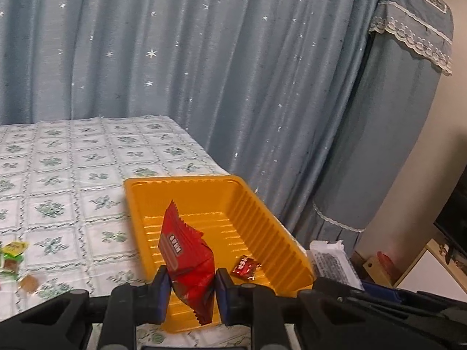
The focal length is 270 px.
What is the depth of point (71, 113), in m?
0.772
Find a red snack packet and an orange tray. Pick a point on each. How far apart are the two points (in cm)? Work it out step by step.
Red snack packet: pixel (187, 259), depth ≈ 13.0 cm
Orange tray: pixel (260, 209), depth ≈ 43.0 cm
Offset in the image plane ≈ 11.1 cm
Depth offset = 43.0 − 13.0 = 30.0 cm
Total distance = √(offset in the image plane² + depth offset²) = √(11.1² + 30.0²) = 32.0 cm
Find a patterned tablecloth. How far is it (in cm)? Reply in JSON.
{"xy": [37, 166], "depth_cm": 51.9}
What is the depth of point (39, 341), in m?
0.058
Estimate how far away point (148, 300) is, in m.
0.100
